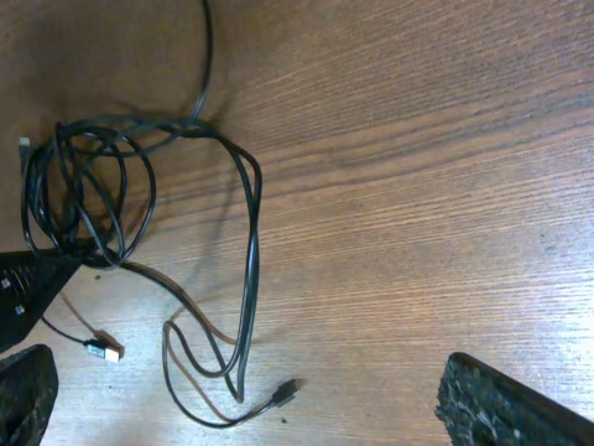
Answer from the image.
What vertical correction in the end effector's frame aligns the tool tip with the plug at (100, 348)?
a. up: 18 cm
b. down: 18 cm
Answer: b
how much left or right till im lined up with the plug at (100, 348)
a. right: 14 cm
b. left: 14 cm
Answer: b
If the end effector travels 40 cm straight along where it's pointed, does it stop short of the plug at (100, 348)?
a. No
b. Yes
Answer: a
